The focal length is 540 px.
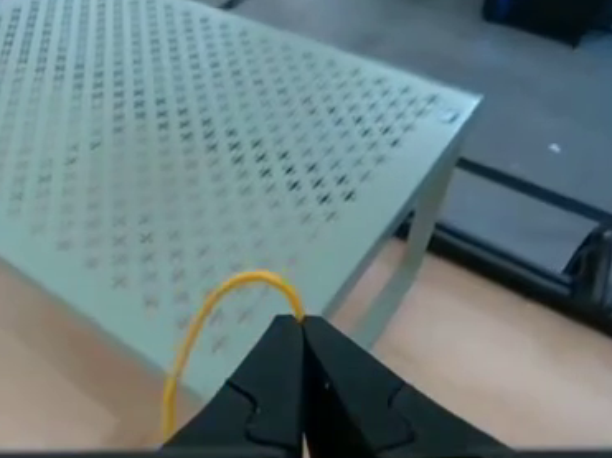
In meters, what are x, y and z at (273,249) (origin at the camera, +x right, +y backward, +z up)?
(-0.014, -0.220, -0.008)

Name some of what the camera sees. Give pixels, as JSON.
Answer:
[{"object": "thin yellow-tan rubber band", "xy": [253, 277]}]

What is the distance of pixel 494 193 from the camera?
5.980 feet

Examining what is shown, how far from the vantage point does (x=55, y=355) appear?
0.34 meters

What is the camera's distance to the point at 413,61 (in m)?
2.35

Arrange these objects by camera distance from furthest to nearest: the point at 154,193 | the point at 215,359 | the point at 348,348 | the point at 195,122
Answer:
1. the point at 195,122
2. the point at 154,193
3. the point at 215,359
4. the point at 348,348

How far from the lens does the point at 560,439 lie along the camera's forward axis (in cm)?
33.8

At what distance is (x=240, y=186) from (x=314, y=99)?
8.2 cm

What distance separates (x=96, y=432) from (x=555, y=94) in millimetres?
2327

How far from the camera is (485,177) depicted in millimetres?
1875

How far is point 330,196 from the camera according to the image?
0.804ft

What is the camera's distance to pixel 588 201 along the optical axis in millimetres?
1832

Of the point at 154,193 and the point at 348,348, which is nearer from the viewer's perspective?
the point at 348,348

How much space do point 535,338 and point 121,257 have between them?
0.30 meters

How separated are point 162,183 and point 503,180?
177.6cm

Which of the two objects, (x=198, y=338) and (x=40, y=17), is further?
(x=40, y=17)

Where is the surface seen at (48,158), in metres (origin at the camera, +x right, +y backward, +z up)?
(-0.124, -0.249, 0.034)

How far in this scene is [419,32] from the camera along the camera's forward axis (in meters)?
2.54
